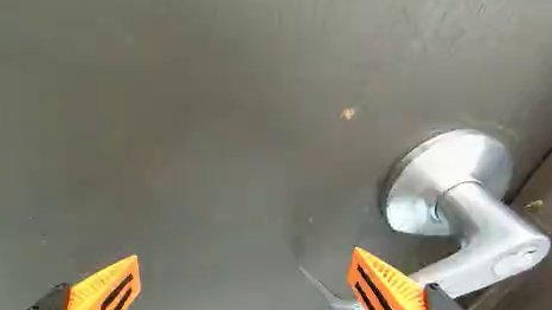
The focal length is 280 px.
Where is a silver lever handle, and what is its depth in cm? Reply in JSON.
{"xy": [445, 187], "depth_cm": 18.5}
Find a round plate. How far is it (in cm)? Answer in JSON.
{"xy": [459, 156], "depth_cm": 17.9}
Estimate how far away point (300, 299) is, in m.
0.247
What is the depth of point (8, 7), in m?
0.133
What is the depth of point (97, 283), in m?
0.144
